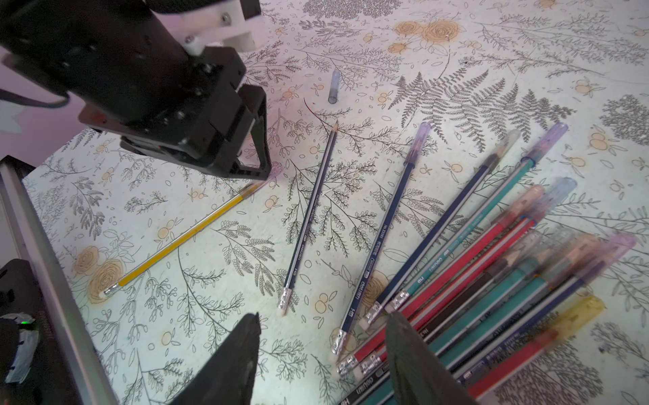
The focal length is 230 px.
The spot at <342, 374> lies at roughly 5.9 in from the camera.
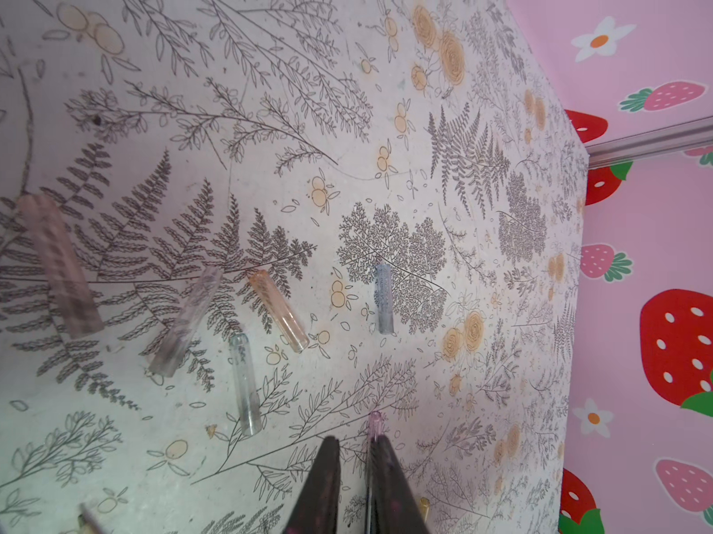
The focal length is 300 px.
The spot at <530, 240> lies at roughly 15.1 in from the camera.
